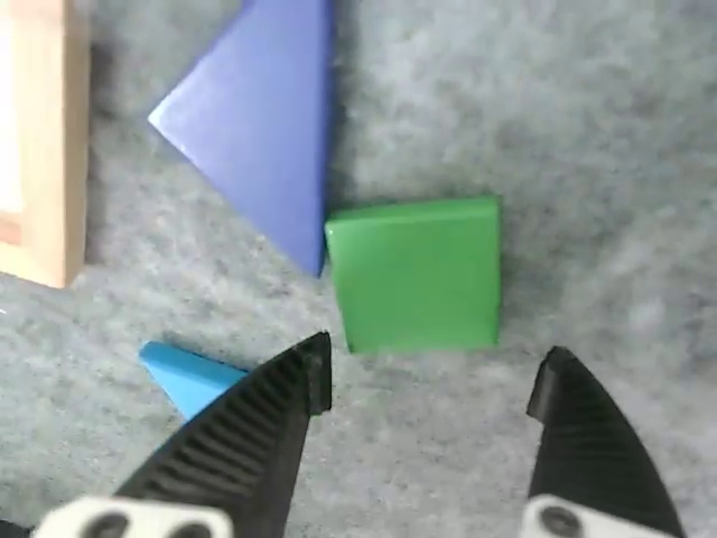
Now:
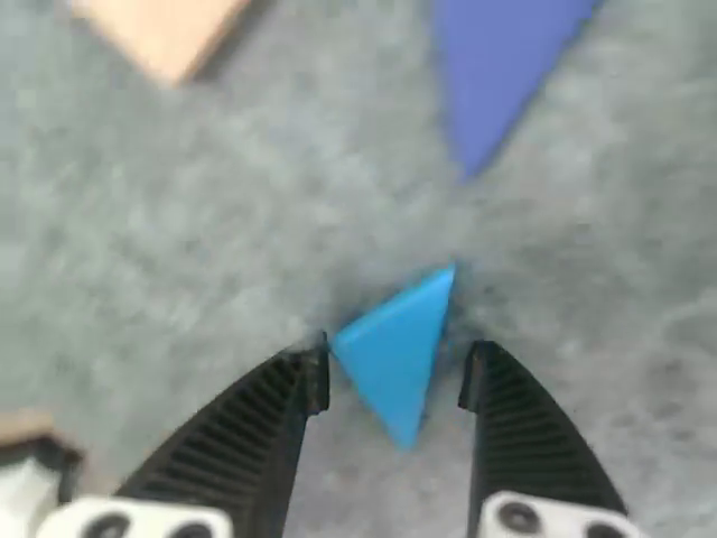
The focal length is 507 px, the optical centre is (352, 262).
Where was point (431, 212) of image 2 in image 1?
[307, 298]
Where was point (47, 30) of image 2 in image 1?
out of view
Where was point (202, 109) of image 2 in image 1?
[101, 280]
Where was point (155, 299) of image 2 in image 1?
[147, 405]
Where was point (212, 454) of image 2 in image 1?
on the gripper
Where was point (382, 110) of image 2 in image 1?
[224, 240]
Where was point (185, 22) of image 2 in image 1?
[44, 247]
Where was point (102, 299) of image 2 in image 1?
[115, 412]
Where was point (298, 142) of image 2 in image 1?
[178, 281]
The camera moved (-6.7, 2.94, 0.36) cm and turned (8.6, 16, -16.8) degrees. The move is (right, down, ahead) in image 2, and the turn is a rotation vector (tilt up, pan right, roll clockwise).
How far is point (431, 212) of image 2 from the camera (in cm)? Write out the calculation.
In image 1: (307, 298)
Lens distortion: small
Corrected for the turn = (307, 298) rotated by (-8.6, -16, 16.8) degrees = (135, 343)
Parallax in x = 135 - 431 = -296 px
Pixels from centre = 135 - 352 = -217 px
Depth = (focal length * move right - pixels from centre * move ahead) / parallax = (507 * (-6.7) - (-217) * 0.36) / (-296) = (-3396.9 - (-78.12)) / (-296) = -3318.78 / (-296) = 11.2 cm
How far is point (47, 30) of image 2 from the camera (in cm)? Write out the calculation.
In image 1: out of view, so can't triangulate
Estimated depth ≈ 9.6 cm
